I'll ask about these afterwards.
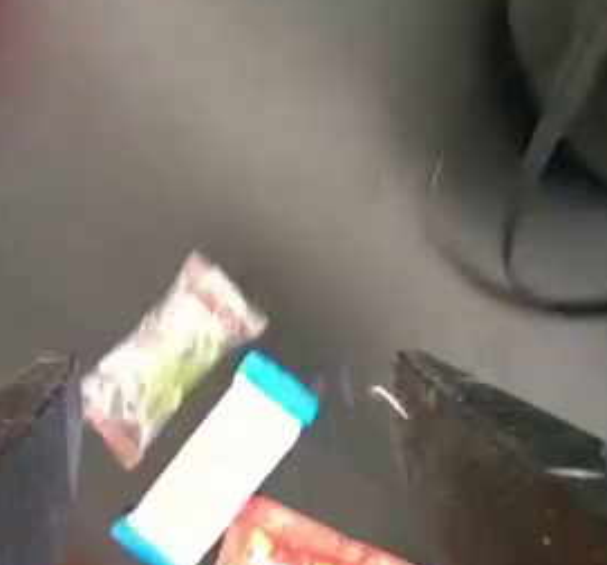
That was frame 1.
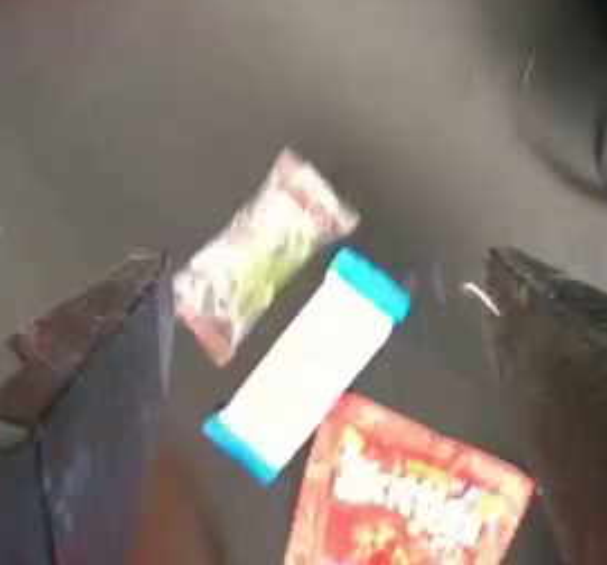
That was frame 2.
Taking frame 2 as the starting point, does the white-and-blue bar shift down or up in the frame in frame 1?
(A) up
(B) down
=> B
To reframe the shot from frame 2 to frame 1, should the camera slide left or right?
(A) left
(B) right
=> B
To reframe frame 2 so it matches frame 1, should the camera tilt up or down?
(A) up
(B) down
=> A
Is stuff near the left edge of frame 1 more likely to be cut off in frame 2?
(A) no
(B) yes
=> A
